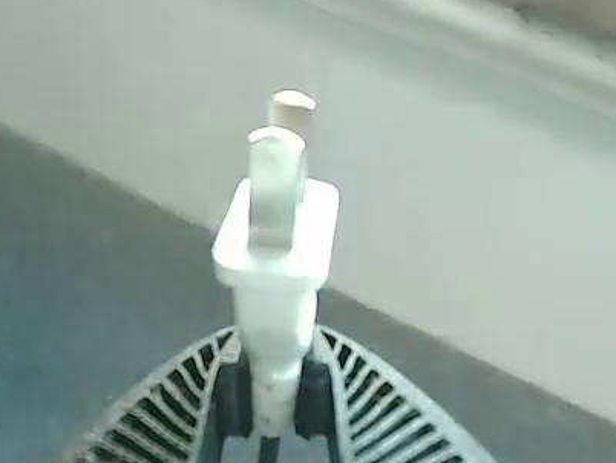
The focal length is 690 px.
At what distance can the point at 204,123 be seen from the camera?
54.2 cm

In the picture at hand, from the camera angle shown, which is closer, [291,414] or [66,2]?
[291,414]

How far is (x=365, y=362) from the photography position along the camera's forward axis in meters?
0.115

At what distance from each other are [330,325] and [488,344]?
12.4 cm

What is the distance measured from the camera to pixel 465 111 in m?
0.442

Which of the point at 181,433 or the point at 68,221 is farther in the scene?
the point at 68,221

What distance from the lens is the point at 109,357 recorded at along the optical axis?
0.483 metres

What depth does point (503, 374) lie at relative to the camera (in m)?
0.541

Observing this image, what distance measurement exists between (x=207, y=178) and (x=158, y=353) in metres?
0.153

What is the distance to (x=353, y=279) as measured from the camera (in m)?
0.564

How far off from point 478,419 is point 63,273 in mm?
326

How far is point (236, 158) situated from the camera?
0.548m

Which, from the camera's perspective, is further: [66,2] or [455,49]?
[66,2]

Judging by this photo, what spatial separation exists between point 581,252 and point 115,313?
0.331 meters

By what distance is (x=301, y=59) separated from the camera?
18.61 inches

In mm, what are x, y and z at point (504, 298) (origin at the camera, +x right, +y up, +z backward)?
(145, -49, -510)

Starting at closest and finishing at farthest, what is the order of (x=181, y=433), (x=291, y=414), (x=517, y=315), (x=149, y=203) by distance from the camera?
(x=181, y=433), (x=291, y=414), (x=517, y=315), (x=149, y=203)

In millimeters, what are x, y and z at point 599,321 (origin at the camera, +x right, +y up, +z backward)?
(205, -63, -485)

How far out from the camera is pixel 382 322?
556mm

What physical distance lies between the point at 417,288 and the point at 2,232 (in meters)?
0.327

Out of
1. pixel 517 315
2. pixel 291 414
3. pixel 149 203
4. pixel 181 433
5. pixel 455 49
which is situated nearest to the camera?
pixel 181 433

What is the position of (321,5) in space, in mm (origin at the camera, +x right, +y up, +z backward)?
(8, 147, -444)

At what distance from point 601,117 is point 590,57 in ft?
0.118
